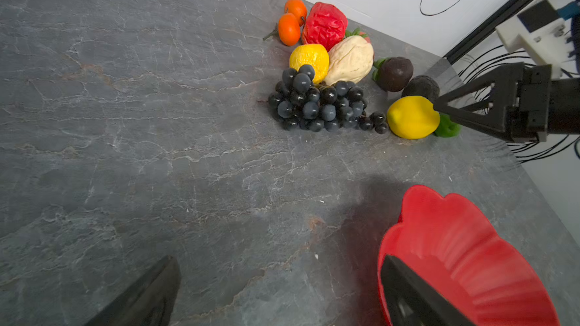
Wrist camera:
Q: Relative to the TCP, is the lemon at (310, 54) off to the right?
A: Yes
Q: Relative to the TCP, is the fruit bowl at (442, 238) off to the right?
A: Yes
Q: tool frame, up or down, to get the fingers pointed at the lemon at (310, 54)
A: up
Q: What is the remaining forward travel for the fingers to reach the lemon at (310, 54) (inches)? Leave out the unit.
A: 9.6
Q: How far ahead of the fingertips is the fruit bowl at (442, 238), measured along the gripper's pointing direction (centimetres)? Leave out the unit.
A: 12.8
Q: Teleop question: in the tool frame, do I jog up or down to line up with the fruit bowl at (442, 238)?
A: down
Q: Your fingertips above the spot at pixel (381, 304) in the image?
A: Yes
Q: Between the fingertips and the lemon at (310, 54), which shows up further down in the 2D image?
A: The fingertips
